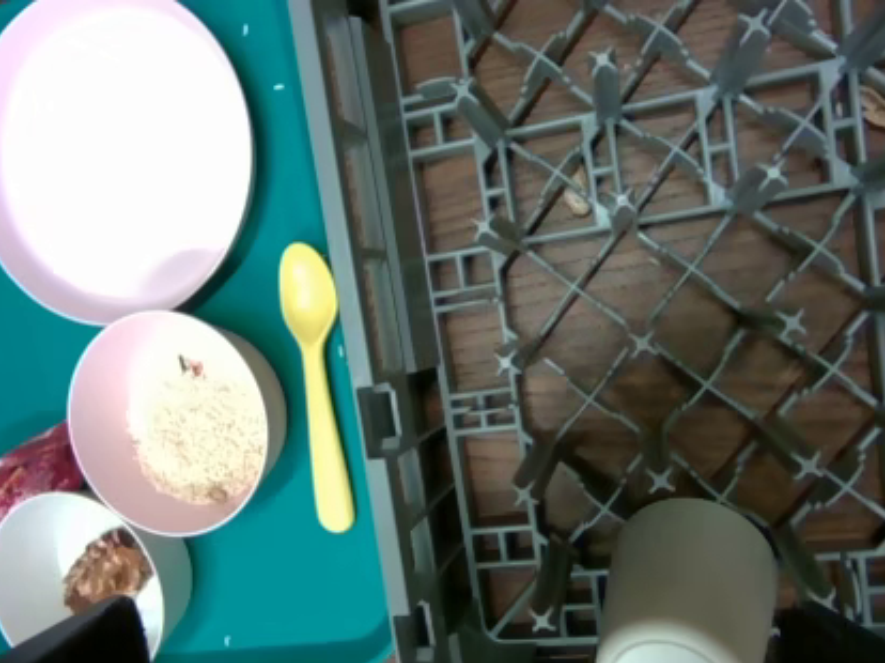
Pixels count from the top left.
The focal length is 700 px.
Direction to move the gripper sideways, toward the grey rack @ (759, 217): right.
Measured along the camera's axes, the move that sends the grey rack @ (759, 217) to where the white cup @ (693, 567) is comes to 4.4 cm left, 14.9 cm down and 4.0 cm back.
